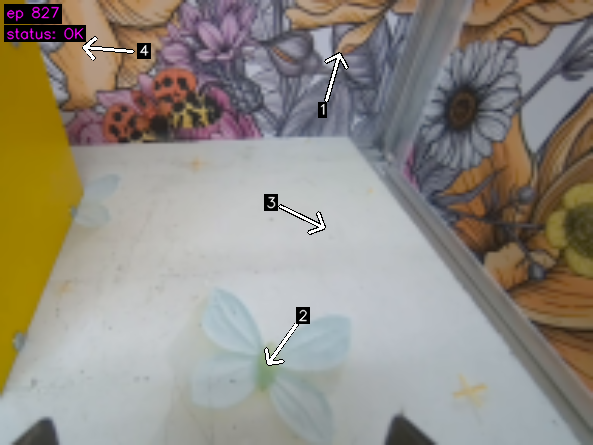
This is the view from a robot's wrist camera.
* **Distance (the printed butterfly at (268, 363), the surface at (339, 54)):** 0.358 m
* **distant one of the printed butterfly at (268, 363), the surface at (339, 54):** the surface at (339, 54)
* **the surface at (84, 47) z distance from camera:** 0.336 m
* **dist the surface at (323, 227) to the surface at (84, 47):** 0.317 m
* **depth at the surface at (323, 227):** 0.322 m
